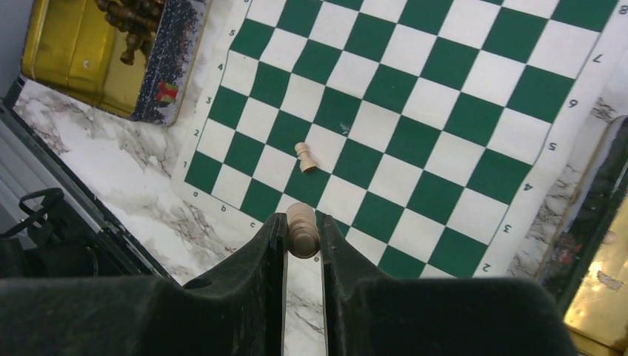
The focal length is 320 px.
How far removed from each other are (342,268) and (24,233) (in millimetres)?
508

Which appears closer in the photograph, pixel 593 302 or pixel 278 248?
pixel 278 248

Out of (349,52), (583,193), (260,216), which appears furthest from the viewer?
(260,216)

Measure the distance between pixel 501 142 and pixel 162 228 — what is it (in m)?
0.353

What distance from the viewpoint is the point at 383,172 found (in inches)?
11.43

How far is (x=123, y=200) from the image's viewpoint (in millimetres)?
380

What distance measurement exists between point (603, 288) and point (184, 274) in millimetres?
385

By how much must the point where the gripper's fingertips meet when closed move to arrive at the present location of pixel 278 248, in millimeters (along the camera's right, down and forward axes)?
(-7, 3, -46)

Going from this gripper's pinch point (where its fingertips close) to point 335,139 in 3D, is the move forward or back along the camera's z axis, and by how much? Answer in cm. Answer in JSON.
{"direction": "forward", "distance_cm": 15.3}

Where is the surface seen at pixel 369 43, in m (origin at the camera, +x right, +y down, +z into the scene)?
(0.048, -0.124, 0.291)

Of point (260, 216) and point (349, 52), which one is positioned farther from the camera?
point (260, 216)

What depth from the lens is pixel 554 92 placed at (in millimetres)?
251

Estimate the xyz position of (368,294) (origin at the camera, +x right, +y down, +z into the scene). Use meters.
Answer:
(0.005, 0.012, 0.033)

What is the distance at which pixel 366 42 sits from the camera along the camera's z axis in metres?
0.292

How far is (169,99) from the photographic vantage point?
0.333 metres

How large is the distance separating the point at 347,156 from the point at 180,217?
20.0cm

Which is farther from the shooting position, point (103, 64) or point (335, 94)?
point (103, 64)

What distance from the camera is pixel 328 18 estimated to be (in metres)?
0.301

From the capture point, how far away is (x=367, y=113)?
292mm

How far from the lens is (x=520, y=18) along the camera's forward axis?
0.257 metres

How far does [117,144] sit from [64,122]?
0.092 metres

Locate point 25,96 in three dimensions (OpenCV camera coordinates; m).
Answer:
(-0.385, -0.111, 0.422)

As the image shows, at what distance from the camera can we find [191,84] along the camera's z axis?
0.348m

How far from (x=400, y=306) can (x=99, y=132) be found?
45.3 centimetres

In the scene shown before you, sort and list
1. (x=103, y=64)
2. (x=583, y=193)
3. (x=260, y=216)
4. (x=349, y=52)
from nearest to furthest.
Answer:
(x=583, y=193), (x=349, y=52), (x=260, y=216), (x=103, y=64)

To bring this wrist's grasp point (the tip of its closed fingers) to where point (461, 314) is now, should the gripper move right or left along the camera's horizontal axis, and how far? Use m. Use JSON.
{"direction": "right", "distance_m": 0.020}

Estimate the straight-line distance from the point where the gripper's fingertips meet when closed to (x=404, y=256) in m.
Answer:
0.170
